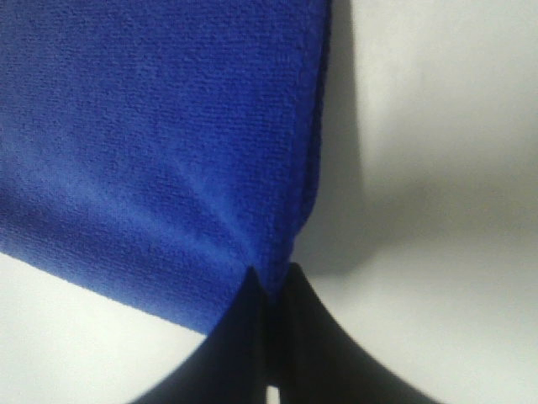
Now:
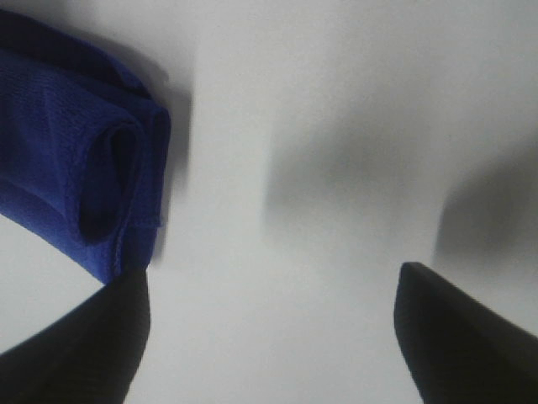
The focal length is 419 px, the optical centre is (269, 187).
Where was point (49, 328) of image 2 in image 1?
on the gripper
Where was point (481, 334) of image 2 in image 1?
on the gripper
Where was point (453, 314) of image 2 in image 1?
on the gripper
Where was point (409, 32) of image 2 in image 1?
out of view
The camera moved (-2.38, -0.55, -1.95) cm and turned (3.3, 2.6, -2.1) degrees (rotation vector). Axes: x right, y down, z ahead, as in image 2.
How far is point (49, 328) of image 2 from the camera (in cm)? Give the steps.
In image 1: it moves with the camera, so can't triangulate
Depth ≈ 8.6 cm
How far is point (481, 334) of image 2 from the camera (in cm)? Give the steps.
In image 1: it moves with the camera, so can't triangulate
Depth ≈ 8.1 cm
